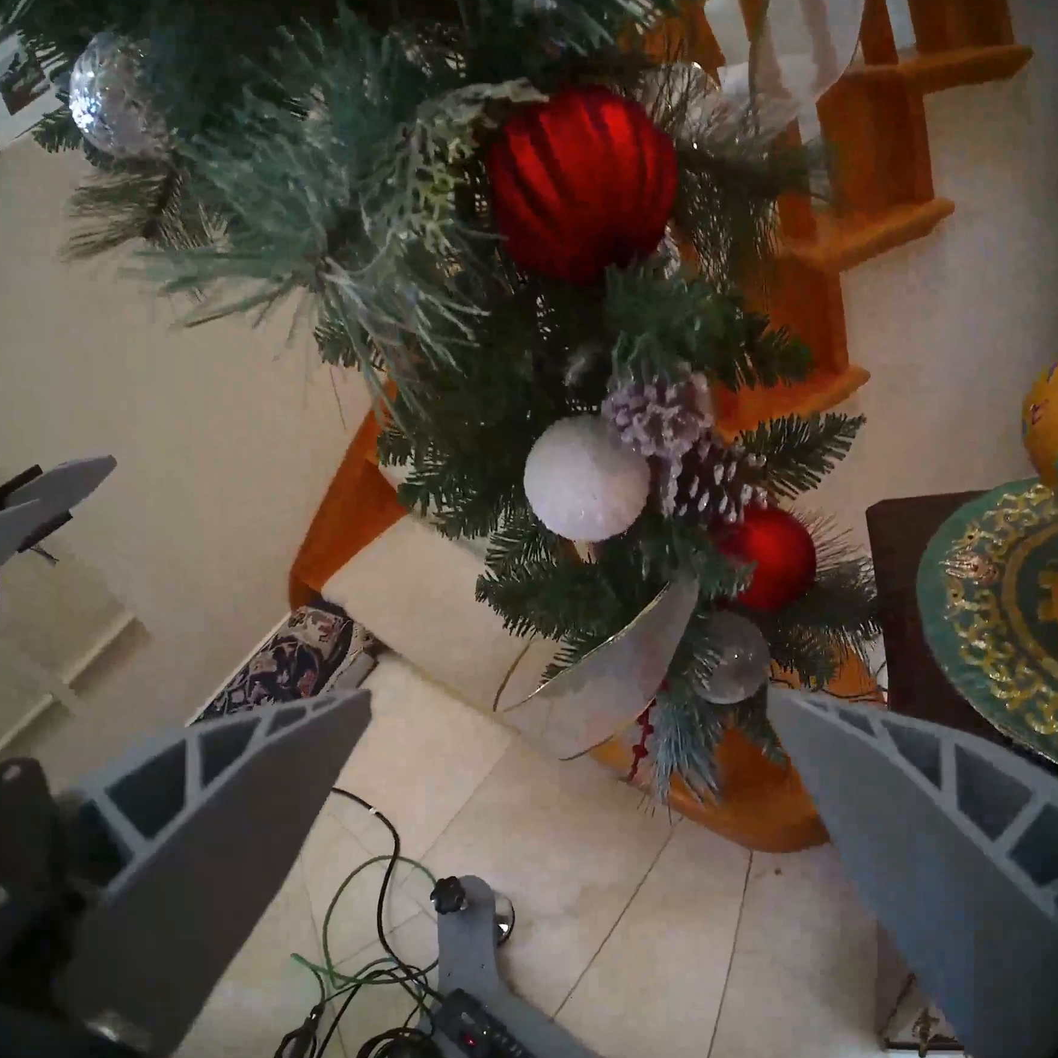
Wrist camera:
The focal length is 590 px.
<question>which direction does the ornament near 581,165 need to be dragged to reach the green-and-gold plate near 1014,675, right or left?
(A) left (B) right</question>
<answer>(B) right</answer>
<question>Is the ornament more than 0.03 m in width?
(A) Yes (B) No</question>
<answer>(A) Yes</answer>
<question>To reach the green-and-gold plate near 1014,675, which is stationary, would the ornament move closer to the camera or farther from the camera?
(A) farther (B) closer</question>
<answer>(A) farther</answer>
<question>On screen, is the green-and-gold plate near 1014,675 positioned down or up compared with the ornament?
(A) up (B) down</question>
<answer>(B) down</answer>
